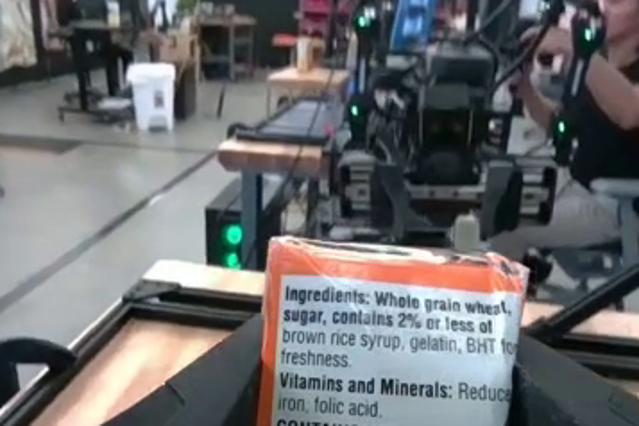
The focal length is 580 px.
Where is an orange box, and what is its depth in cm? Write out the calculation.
Location: (391, 321)
Edges: (261, 396), (509, 406)
Size in pixels = √((509 - 261)² + (406 - 396)²) = 248 px
True size ≈ 3.5 cm
Depth = focal length × true size / size in pixels = 580 × 3.5 / 248 = 8.2 cm
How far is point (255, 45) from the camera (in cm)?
604.0
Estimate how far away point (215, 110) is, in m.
6.481
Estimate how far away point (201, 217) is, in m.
3.773
